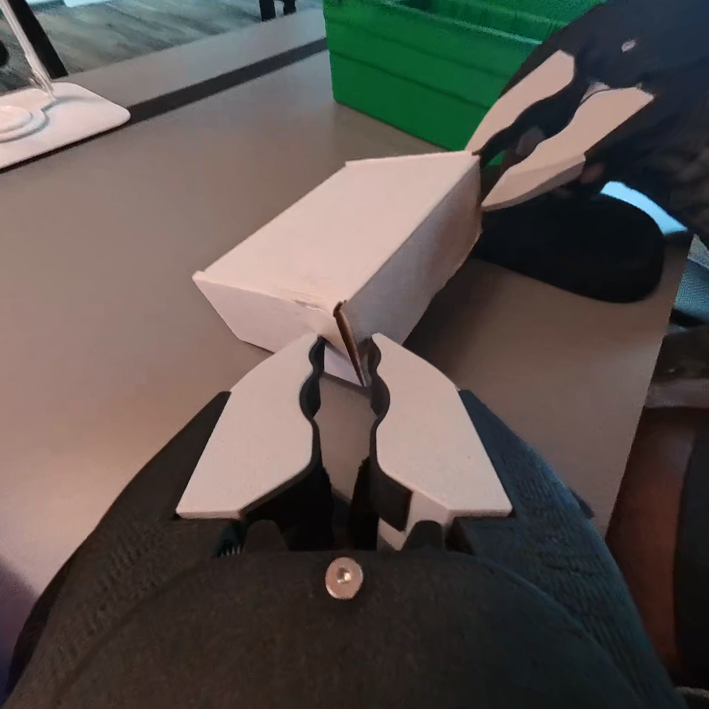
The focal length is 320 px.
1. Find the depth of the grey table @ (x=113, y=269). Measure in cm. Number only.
24.4
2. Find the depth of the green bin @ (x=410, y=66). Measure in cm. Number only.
33.5
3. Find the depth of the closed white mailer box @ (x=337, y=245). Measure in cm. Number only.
15.9
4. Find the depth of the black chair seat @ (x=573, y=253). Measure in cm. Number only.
24.9
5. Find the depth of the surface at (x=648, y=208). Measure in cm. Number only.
32.4
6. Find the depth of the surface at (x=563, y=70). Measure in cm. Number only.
19.8
